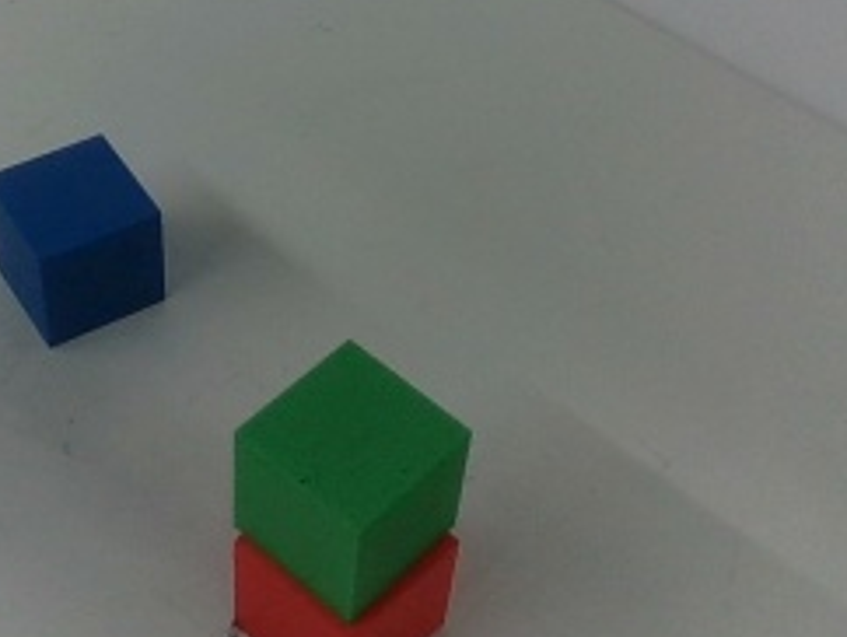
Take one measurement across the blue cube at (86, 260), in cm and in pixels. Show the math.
True size ≈ 6.8 cm
Opposite edges: (45, 156), (111, 321)
Size in the image = √((111 - 45)² + (321 - 156)²) = 178 px
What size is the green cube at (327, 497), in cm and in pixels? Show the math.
True size ≈ 6.5 cm
Opposite edges: (274, 558), (420, 394)
Size in the image = √((420 - 274)² + (558 - 394)²) = 220 px
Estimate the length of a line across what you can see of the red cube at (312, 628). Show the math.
True size ≈ 6.5 cm
Opposite edges: (239, 628), (439, 628)
Size in the image = 439 - 239 = 200 px
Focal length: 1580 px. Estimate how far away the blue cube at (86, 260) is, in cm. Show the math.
Distance = focal length × true size / size in the image = 1580 × 6.8 / 178 = 60.4 cm
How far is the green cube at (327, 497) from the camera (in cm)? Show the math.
Distance = focal length × true size / size in the image = 1580 × 6.5 / 220 = 46.7 cm
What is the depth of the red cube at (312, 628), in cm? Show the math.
Distance = focal length × true size / size in the image = 1580 × 6.5 / 200 = 51.4 cm
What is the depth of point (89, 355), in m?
0.60
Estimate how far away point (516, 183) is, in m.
0.67
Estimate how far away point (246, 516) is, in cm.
47.5
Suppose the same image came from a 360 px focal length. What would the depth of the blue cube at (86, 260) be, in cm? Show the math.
Distance = focal length × true size / size in the image = 360 × 6.8 / 178 = 13.8 cm
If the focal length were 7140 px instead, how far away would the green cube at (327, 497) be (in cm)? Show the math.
Distance = focal length × true size / size in the image = 7140 × 6.5 / 220 = 211.0 cm
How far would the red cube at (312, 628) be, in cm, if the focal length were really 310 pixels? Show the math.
Distance = focal length × true size / size in the image = 310 × 6.5 / 200 = 10.1 cm
